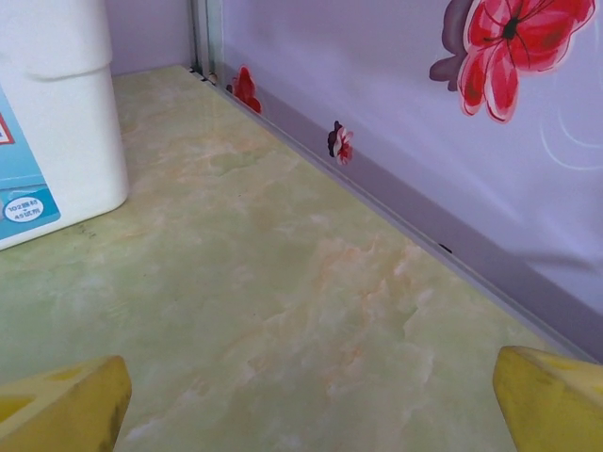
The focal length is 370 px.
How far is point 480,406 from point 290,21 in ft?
1.233

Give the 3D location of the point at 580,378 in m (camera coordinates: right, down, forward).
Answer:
(0.054, 0.030, 0.071)

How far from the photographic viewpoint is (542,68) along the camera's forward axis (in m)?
0.232

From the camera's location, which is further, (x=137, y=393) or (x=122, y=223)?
(x=122, y=223)

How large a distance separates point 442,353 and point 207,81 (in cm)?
41.9

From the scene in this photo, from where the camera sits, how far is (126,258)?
23.4 centimetres

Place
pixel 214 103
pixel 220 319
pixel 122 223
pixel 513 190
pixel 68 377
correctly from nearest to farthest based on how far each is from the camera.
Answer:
pixel 68 377 < pixel 220 319 < pixel 122 223 < pixel 513 190 < pixel 214 103

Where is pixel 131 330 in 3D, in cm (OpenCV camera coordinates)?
(-9.5, 5.7, 20.0)

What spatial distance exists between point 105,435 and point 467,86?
11.58 inches

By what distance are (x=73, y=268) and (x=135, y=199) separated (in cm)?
7.0

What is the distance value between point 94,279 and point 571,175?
31.3cm

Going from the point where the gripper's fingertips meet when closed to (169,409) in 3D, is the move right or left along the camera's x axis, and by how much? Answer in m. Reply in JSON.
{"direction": "left", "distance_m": 0.067}

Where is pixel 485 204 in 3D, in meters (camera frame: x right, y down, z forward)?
(0.148, -0.018, 0.297)

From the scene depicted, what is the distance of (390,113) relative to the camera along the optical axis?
1.091ft

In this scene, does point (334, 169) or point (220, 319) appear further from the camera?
point (334, 169)

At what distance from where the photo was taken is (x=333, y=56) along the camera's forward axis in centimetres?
35.6

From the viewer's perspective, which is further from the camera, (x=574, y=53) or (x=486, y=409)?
(x=574, y=53)

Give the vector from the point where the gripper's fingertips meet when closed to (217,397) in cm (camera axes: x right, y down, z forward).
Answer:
(-4.5, 4.8, 8.8)

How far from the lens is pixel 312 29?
361 mm

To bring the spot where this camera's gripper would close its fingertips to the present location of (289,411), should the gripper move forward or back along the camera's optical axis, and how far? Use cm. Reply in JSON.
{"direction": "forward", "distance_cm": 8.7}

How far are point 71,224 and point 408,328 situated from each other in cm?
22.8

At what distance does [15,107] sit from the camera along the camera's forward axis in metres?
0.176

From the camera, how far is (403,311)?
0.756 feet

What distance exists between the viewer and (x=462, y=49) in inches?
10.37

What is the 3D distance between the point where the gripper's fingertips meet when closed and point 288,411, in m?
0.104

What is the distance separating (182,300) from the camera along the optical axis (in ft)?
0.714

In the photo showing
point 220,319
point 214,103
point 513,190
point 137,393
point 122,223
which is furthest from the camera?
point 214,103
